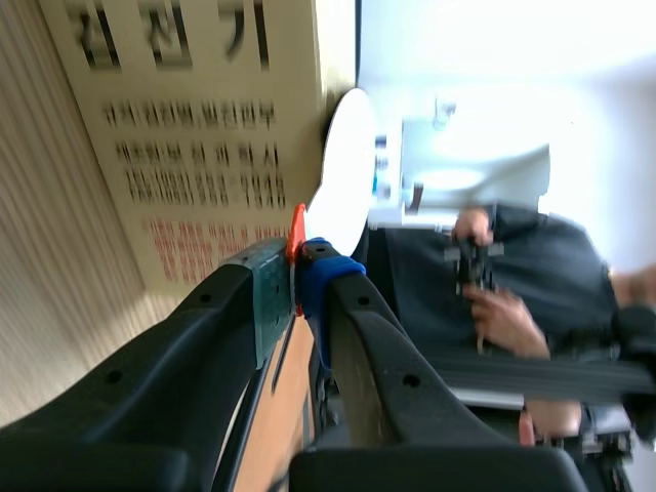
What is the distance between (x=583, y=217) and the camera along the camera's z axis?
2.44 m

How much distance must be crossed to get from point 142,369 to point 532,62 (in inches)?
103.57

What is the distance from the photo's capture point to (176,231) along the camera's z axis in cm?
19.0

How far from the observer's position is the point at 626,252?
2.40 meters

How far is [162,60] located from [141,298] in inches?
5.08

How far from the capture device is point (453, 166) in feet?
9.05

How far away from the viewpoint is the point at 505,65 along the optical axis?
2.25 m

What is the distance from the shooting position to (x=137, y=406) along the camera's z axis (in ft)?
0.19

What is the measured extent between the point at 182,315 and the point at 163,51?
0.11 meters

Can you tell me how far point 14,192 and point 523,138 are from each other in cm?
283.5

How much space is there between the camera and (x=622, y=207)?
2.40 m

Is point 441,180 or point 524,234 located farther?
point 441,180

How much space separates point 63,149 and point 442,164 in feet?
9.15

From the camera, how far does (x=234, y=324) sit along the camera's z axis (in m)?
0.09

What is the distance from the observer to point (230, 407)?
8.9 cm

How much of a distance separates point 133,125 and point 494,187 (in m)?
2.87

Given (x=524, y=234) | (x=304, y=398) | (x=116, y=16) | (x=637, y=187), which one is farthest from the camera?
(x=637, y=187)

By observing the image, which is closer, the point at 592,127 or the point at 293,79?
the point at 293,79

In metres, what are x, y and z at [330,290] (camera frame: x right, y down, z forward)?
(-0.001, 0.010, 0.090)

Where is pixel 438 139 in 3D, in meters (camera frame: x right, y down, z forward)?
(0.699, -0.697, 2.689)

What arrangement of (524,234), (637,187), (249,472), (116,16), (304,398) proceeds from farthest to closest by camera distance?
(637,187) → (524,234) → (304,398) → (249,472) → (116,16)

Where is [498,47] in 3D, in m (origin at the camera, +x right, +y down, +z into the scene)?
(0.867, -1.033, 2.090)

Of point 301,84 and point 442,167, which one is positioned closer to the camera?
point 301,84
